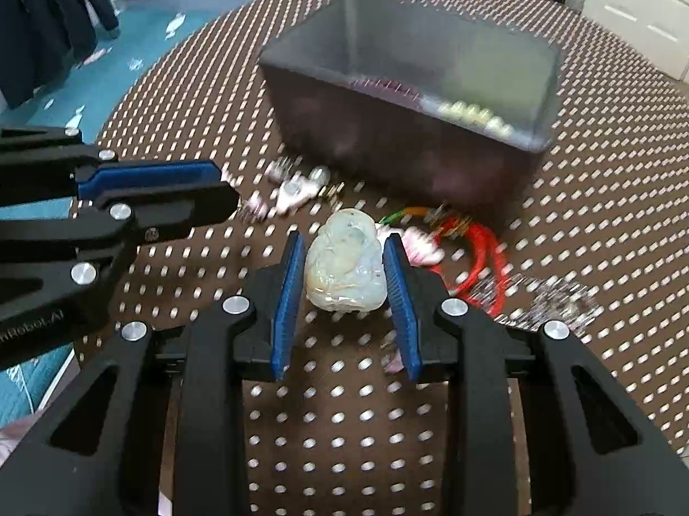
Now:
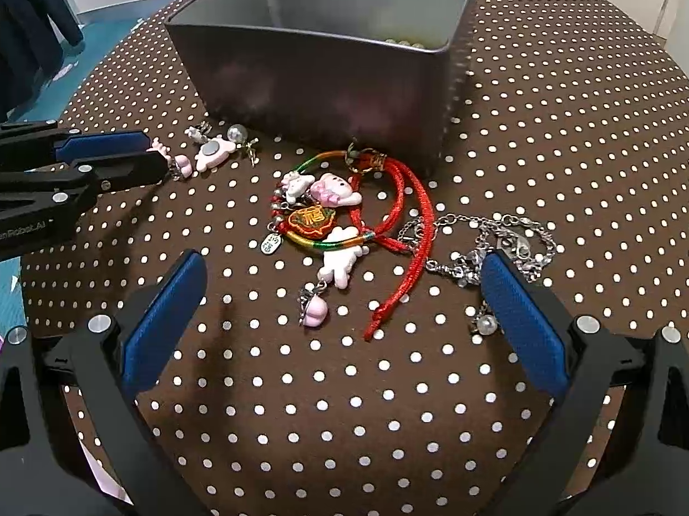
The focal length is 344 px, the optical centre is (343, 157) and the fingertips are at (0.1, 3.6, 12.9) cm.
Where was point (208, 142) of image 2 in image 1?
[288, 181]
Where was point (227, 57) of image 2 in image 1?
[315, 105]
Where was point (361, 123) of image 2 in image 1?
[445, 186]
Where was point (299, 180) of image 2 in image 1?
[384, 234]
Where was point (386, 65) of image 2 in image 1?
[479, 146]
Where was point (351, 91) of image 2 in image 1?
[441, 159]
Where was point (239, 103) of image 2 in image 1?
[323, 146]
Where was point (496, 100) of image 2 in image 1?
[555, 168]
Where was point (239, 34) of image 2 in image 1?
[332, 89]
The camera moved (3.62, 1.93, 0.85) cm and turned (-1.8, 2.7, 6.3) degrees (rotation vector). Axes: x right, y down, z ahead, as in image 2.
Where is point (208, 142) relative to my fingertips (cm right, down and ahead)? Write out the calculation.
Same point in image 1: (288, 181)
Lens distortion: too large to triangulate
Depth by eye ~ 18.4 cm
Right of the camera ~ -7.7 cm
Down from the camera ~ -0.9 cm
From the fingertips = (right, down, depth) - fingertips = (-7.7, -0.9, 18.4) - (0.1, 3.6, 12.9) = (-7.8, -4.5, 5.5) cm
Is that point where the fingertips would close? no
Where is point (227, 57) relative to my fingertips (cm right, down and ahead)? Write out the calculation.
Same point in image 1: (315, 105)
Lens distortion: too large to triangulate
Depth by eye ~ 15.0 cm
Right of the camera ~ -5.5 cm
Down from the camera ~ -4.7 cm
From the fingertips = (right, down, depth) - fingertips = (-5.5, -4.7, 15.0) - (0.1, 3.6, 12.9) = (-5.6, -8.3, 2.1) cm
Is that point where the fingertips would close? no
